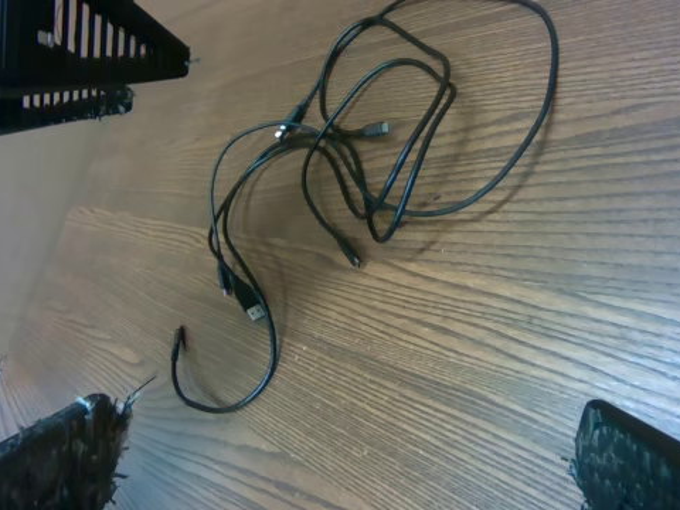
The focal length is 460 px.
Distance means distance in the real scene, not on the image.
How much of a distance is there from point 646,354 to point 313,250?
0.846ft

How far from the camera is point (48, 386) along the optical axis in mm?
674

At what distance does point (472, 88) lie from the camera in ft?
1.143

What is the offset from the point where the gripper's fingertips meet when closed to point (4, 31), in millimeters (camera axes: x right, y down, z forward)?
(-120, -112, 68)

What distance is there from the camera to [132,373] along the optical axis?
21.04 inches

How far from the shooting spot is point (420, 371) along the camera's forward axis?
301mm

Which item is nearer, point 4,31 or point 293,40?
point 4,31

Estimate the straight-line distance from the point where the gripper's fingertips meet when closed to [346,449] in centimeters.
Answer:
24.5

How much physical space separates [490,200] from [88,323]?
58.6 centimetres

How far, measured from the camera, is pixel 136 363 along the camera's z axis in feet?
1.760

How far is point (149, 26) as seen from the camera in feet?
0.674

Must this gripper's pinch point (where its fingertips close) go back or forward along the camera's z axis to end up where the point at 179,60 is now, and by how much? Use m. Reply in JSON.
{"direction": "forward", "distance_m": 0.123}

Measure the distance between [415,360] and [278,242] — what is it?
190mm

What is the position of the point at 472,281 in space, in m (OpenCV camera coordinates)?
(0.087, 0.017, 0.297)

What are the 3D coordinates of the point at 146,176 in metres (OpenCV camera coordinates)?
(-0.286, -0.117, 0.689)

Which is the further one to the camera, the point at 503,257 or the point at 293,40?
the point at 293,40

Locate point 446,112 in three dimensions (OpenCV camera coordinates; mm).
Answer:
(84, -112, 356)

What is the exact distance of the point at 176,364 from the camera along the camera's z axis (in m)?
0.483

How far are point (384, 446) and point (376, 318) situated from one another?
0.088 meters

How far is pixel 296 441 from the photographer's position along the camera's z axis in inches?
13.76

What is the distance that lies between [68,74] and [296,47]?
0.397 metres

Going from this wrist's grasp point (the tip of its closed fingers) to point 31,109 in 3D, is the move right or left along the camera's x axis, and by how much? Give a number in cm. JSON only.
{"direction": "left", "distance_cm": 17.7}

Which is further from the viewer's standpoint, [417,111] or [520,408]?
[417,111]

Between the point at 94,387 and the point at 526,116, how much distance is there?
1.890 feet

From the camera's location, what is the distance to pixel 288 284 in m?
0.412

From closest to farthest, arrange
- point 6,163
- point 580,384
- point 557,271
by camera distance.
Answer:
point 580,384
point 557,271
point 6,163

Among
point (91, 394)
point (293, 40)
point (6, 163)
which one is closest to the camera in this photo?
point (293, 40)
